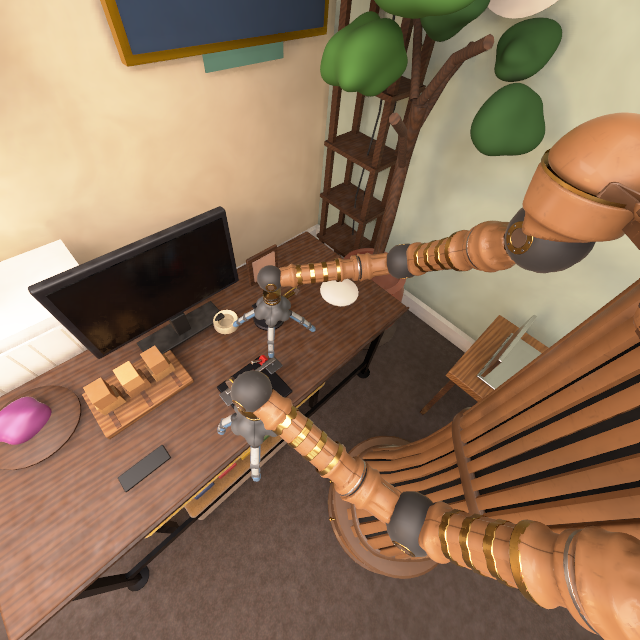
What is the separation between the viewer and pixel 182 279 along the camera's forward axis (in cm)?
117.2

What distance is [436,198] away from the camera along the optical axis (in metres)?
1.924

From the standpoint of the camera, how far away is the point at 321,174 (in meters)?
2.539

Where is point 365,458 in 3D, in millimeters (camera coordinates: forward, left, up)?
(1546, -226, -688)

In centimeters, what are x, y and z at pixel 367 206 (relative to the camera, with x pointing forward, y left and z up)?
(194.1, -29.6, 70.8)

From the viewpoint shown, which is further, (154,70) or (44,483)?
(154,70)

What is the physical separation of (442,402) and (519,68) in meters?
1.770

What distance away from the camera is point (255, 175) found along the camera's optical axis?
208.7cm

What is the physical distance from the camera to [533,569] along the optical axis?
38.8cm

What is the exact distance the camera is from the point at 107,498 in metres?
1.017

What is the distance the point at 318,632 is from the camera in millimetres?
1410

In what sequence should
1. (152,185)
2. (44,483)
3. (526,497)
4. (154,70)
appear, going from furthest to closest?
(152,185) > (154,70) > (44,483) > (526,497)

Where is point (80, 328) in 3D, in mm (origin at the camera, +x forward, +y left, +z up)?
(1004, 772, -27)

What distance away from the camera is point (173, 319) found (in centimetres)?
126.4

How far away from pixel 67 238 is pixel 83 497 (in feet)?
3.960

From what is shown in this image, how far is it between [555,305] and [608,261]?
0.345 metres

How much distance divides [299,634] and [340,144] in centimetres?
252.7

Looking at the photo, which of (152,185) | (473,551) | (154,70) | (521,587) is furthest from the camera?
(152,185)

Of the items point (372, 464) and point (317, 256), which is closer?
point (372, 464)

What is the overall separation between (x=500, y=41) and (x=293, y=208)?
164.7cm

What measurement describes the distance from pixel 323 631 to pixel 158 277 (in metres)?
1.699

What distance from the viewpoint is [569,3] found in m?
1.138

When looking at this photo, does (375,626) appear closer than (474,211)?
Yes
